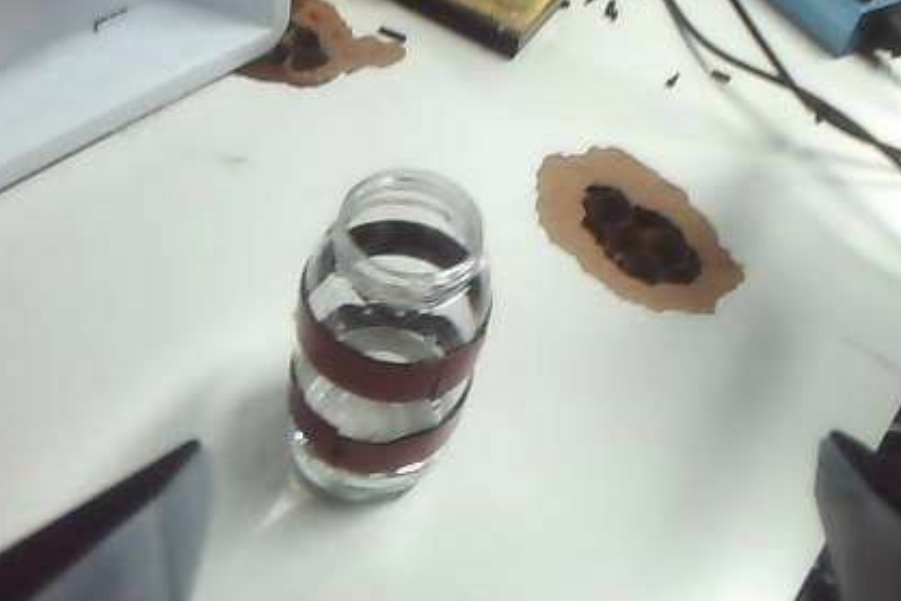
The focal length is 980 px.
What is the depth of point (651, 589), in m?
0.363
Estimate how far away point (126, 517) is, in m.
0.088
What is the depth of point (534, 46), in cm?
56.4
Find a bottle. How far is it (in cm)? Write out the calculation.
Position in the image: (396, 279)
Endpoints: (298, 325), (478, 347)
Span in the image = √((478 − 298)² + (347 − 325)²) = 181 px
Physical span ≈ 5.5 cm
Depth = focal length × physical span ÷ span in the image = 980 × 5.5 ÷ 181 = 29.8 cm
